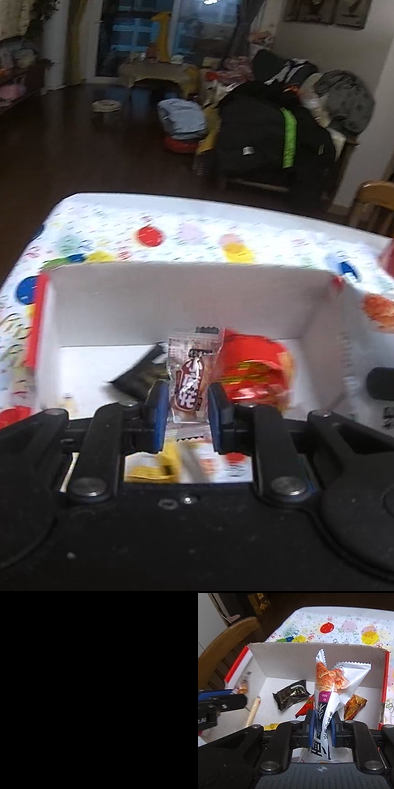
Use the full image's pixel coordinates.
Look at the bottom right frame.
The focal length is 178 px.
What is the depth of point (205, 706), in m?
0.13
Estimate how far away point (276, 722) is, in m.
0.33
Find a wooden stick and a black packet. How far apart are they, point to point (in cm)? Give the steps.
Wooden stick: pixel (254, 710), depth: about 35.6 cm
Black packet: pixel (292, 694), depth: about 33.5 cm
Gap in the image plane: about 9.6 cm
Depth gap = 35.6 - 33.5 = 2.1 cm
Total distance = sqrt(gap in the image plane^2 + depth gap^2) = sqrt(9.6^2 + 2.1^2) = 9.8 cm
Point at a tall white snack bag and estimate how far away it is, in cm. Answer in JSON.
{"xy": [335, 679], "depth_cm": 13.5}
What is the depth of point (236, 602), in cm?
186.5
